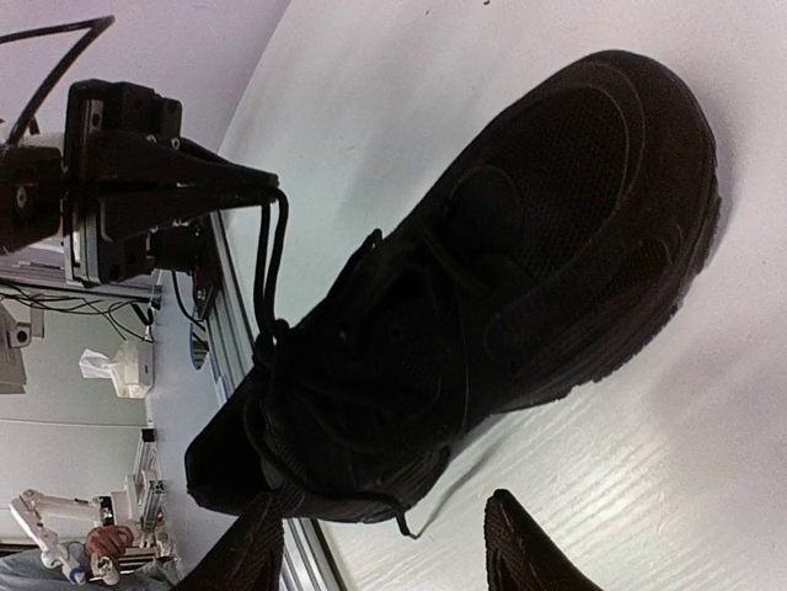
Q1. The shoe @ (558, 243): lateral and vertical shift needed to align the TCP?
A1. 4.5 centimeters to the right, then 5.3 centimeters up

Q2. remaining TCP advance to the shoe @ (558, 243)?
A2. 4.2 centimeters

